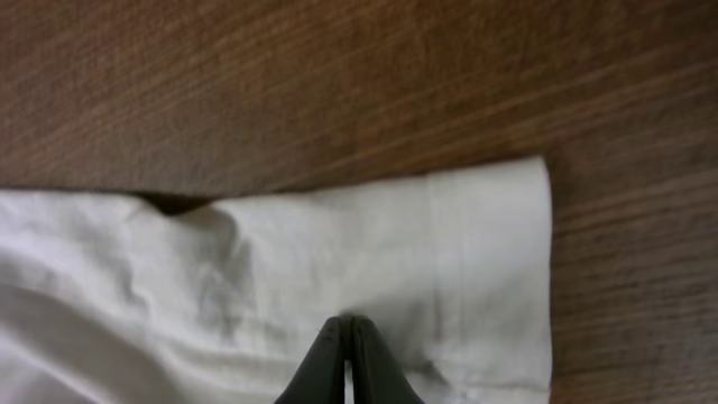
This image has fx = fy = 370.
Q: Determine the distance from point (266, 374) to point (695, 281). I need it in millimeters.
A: The distance is about 110 mm.
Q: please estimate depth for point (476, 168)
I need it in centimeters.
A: Looks like 8.9 cm.
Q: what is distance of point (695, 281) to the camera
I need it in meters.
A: It's roughly 0.080 m from the lens.
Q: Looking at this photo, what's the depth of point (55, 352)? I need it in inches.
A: 4.9 in or so.
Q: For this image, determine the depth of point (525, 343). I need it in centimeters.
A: About 8.9 cm.
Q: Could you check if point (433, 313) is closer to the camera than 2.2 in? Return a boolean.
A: false
